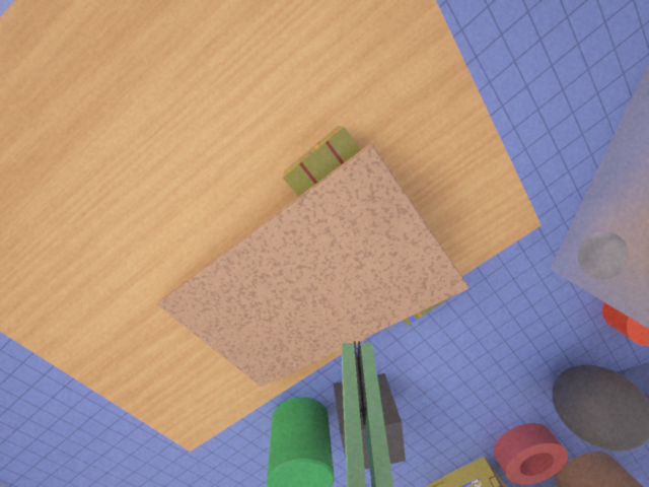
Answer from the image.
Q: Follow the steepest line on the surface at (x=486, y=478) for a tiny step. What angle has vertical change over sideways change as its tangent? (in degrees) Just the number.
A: 90
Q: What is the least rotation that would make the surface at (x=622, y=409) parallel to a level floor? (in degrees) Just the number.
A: 50
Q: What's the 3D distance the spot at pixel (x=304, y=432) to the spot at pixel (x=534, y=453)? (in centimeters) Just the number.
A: 21.4
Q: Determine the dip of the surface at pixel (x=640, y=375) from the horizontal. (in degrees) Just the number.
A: 90
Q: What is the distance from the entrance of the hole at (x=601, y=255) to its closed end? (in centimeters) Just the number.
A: 2.4
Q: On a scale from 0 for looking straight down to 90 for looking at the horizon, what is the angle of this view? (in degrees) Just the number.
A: 23
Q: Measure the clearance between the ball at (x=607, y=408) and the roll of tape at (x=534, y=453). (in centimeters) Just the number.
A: 3.0
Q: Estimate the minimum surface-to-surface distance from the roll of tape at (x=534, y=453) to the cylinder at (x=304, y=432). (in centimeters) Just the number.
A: 16.9
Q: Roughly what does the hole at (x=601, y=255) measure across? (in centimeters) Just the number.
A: 2.9
